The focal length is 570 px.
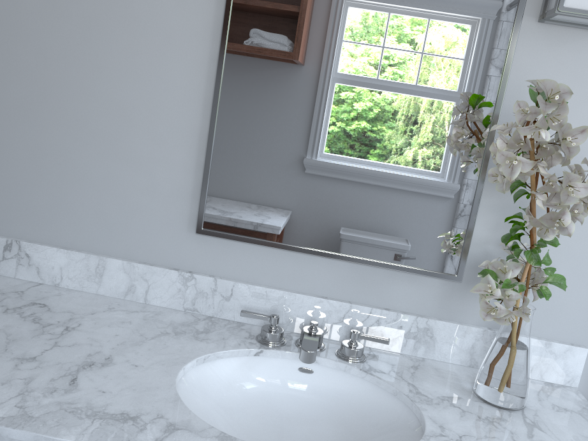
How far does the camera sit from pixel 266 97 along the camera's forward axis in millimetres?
1396

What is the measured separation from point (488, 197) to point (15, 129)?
125 centimetres

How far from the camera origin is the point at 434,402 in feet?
4.13

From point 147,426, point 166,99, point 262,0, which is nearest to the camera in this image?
point 147,426

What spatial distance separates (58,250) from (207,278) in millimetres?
417

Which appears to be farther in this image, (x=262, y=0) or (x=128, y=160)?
(x=128, y=160)

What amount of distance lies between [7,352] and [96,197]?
49 centimetres

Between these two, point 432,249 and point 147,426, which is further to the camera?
point 432,249

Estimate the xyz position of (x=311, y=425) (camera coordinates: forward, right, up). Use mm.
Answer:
(1336, 41, -483)

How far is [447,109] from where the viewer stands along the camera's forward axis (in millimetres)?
1354

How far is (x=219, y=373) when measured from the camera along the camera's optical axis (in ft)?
4.38

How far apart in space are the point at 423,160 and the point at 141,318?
812mm

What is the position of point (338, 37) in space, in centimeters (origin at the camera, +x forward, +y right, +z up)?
(135, 11, 44)

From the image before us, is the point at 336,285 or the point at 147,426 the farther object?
the point at 336,285

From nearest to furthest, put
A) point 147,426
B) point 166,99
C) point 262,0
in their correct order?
point 147,426 → point 262,0 → point 166,99

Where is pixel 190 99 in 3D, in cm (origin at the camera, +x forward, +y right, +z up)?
(144, -26, 31)

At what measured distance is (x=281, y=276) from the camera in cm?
151

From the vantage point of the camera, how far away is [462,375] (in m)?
1.42

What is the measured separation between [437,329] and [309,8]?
0.87 meters

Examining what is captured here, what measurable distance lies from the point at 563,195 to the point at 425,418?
20.9 inches

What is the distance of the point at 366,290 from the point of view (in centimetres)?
149

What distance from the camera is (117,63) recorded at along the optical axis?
145 centimetres

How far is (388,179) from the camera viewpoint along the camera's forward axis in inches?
55.1
